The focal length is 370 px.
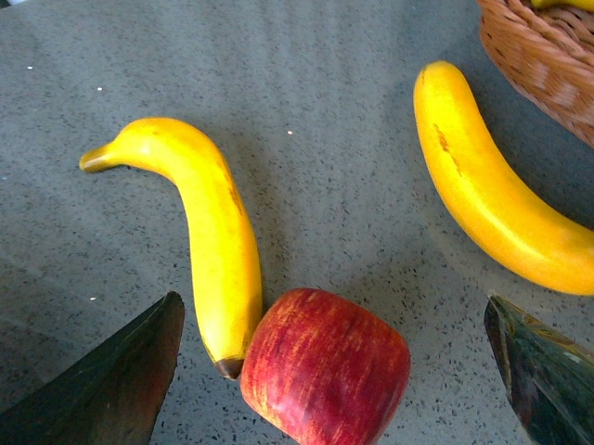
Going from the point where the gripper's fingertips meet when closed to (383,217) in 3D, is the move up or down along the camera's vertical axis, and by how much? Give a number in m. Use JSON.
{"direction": "up", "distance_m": 0.028}

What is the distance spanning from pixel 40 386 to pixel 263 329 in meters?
0.139

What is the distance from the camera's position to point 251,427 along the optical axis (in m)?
0.186

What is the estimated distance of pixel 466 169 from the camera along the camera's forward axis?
210mm

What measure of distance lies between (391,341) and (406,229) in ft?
0.349

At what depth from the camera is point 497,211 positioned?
0.197 metres

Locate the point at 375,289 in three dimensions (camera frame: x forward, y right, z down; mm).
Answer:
(216, 46, 36)

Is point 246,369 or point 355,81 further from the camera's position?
point 355,81

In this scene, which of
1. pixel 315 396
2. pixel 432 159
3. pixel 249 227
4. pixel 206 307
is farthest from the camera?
pixel 432 159

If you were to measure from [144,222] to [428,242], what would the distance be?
0.184 meters

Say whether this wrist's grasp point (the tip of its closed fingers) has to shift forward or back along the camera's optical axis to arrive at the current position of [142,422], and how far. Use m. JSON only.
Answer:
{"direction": "back", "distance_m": 0.021}

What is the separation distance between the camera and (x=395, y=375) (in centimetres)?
13.7

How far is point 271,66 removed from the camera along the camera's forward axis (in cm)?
31.3

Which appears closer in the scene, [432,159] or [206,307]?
[206,307]

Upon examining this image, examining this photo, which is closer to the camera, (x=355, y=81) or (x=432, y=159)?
(x=432, y=159)

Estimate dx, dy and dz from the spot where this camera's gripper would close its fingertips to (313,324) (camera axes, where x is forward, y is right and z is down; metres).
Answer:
(0.037, -0.003, 0.015)

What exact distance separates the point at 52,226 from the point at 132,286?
7.7cm

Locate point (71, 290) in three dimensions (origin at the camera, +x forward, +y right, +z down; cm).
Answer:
(22.5, -13.7, 3.8)

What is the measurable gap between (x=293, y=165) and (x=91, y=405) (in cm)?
21.4

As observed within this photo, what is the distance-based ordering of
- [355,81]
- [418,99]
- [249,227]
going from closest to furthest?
1. [249,227]
2. [418,99]
3. [355,81]

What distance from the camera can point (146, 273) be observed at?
0.749 feet

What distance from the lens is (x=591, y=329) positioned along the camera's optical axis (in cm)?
19.8

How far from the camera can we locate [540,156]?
255 millimetres

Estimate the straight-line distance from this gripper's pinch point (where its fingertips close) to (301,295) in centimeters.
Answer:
5.2

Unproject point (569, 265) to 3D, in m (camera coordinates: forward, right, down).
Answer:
(0.183, 0.136, 0.019)

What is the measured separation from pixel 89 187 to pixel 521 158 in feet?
0.998

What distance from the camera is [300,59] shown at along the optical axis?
31.6 centimetres
